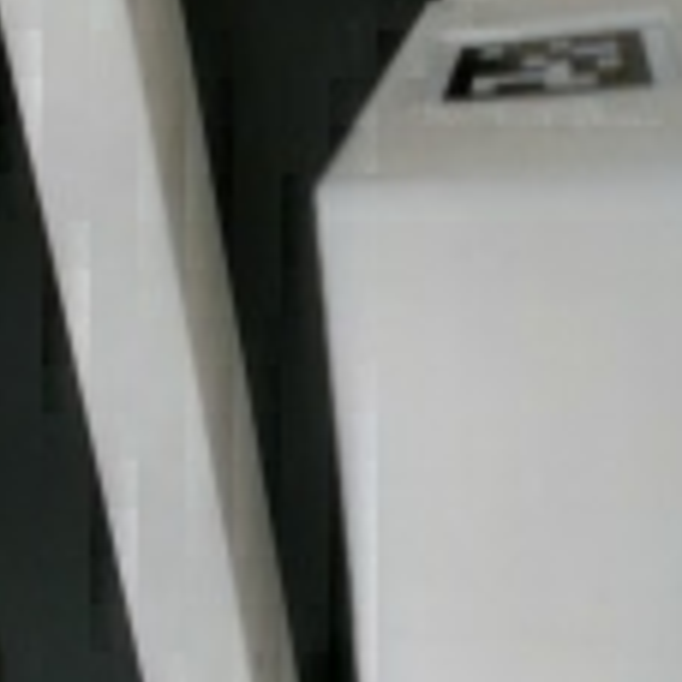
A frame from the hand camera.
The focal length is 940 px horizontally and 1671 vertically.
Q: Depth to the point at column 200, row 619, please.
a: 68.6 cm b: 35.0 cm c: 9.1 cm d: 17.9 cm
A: d
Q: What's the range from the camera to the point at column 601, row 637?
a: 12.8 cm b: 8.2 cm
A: b
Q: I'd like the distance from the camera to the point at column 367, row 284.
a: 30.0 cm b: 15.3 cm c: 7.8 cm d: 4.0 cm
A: c
